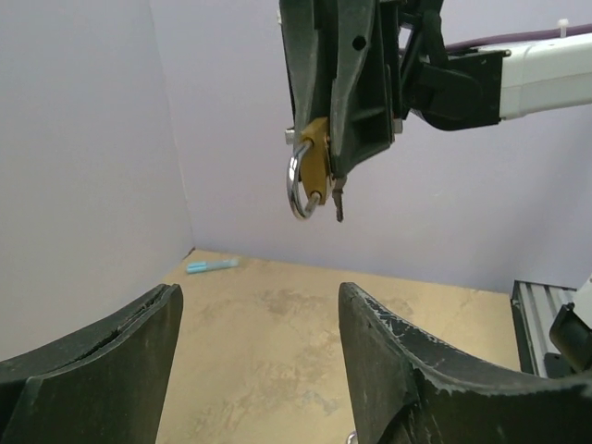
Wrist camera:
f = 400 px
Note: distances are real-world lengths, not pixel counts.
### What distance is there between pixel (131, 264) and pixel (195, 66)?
About 0.433 m.

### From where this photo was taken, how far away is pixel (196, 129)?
It's 0.885 m away.

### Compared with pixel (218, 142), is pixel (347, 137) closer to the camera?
yes

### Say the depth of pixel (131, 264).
Somewhere near 0.809 m.

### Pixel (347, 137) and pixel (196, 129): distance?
Around 0.743 m.

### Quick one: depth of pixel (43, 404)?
I'd estimate 0.062 m.

